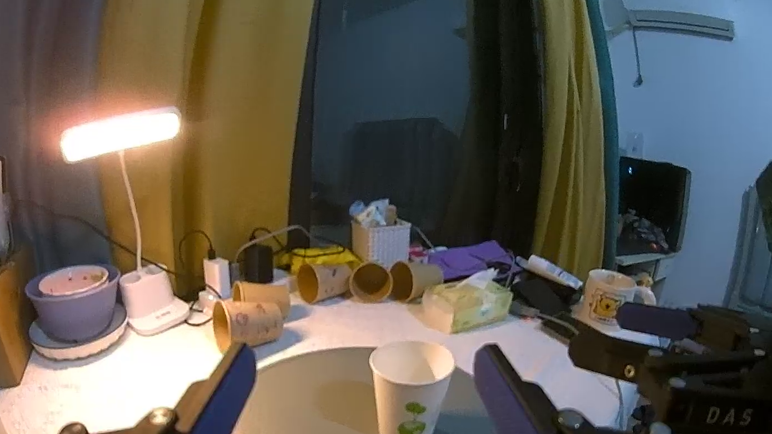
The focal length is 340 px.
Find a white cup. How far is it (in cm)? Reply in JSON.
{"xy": [412, 373], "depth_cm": 31.3}
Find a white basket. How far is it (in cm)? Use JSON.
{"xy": [387, 245], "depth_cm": 67.5}
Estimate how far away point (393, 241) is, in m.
0.678
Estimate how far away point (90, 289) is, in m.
0.347
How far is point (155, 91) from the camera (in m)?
0.390
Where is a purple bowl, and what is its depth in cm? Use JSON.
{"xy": [88, 321], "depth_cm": 35.1}
